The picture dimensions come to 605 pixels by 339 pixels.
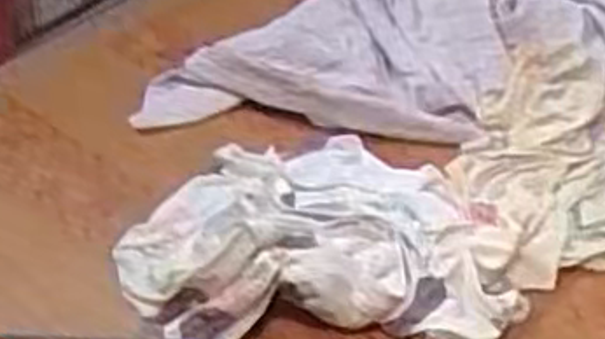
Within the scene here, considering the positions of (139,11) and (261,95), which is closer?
(261,95)

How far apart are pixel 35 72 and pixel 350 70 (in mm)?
429

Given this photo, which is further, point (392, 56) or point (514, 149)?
point (392, 56)

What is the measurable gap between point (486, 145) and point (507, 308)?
28.1 centimetres

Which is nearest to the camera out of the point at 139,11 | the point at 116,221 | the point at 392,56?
the point at 116,221

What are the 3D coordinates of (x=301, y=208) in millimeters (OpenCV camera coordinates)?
(-1, 48, 1395)

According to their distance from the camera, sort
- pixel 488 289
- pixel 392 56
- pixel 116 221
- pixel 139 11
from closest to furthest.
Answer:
pixel 488 289 → pixel 116 221 → pixel 392 56 → pixel 139 11

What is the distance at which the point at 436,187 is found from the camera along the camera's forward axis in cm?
140.2

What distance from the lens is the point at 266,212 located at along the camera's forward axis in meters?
1.395

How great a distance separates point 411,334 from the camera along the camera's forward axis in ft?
4.111

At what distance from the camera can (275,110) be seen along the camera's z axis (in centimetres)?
152.1

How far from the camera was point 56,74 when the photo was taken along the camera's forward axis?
1.590 metres

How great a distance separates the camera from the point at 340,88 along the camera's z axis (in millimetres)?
1531

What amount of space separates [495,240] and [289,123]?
33.6 centimetres

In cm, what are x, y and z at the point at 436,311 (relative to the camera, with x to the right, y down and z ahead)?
(14.6, 15.5, 124.8)

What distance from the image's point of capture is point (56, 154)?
4.894ft

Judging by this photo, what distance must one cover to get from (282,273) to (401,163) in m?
0.297

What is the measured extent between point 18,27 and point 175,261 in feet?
3.711

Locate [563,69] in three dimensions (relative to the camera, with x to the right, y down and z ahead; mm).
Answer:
(348, -134, 1507)

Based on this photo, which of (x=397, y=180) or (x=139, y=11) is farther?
(x=139, y=11)

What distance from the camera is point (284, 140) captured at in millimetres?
1496

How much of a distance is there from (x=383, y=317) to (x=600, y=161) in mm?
402

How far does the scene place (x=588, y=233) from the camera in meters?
1.369
